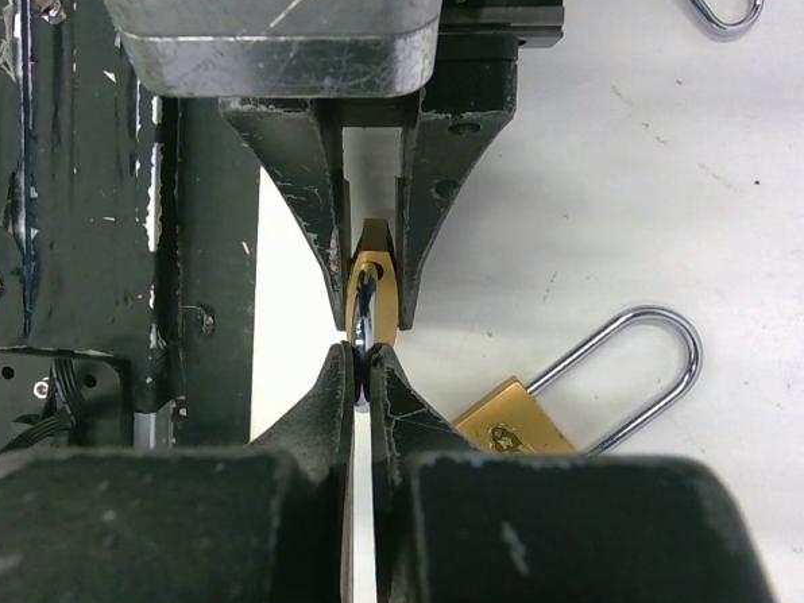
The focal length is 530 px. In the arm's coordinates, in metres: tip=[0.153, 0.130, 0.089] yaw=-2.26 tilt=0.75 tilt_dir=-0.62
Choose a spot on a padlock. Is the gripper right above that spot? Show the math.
Padlock: at (509, 424)
Spot straight below the gripper: (379, 305)
Gap right in the image ≈ 0.056 m
Gap up in the image ≈ -0.047 m
Image right, in the arm's axes = (cos(yaw), sin(yaw)) = (cos(-2.26), sin(-2.26)) = (-0.636, -0.772)
Image up, in the arm's axes = (-sin(yaw), cos(yaw)) = (0.772, -0.636)
Move = gap right * image right + gap up * image up = 0.056 * (-0.636, -0.772) + (-0.047) * (0.772, -0.636) = (-0.072, -0.013) m
Goal = tip + move = (0.153, 0.130) + (-0.072, -0.013) = (0.081, 0.117) m
Length of the move = sqrt((-0.072)^2 + (-0.013)^2) = 0.073 m
Lined up (within 0.02 m)? 0.073 >= 0.02, so no
